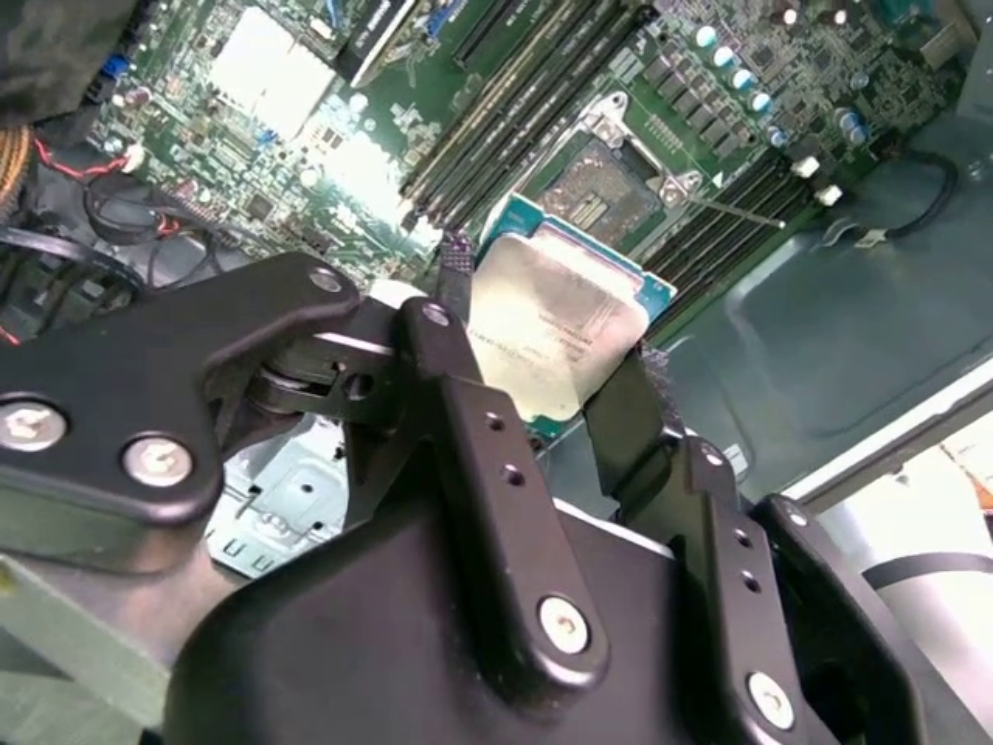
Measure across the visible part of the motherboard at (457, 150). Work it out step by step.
Physical span ≈ 38.4 cm
Edge pixels: (104, 150), (874, 150)
Span in the image = 874 − 104 = 770 px
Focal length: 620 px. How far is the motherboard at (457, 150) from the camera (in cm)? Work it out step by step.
Distance from the camera = focal length × physical span ÷ span in the image = 620 × 38.4 ÷ 770 = 30.9 cm
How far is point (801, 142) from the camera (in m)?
0.298
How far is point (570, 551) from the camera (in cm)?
7.1
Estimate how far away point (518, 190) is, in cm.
31.4
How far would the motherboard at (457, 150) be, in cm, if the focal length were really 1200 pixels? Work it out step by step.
Distance from the camera = focal length × physical span ÷ span in the image = 1200 × 38.4 ÷ 770 = 59.8 cm
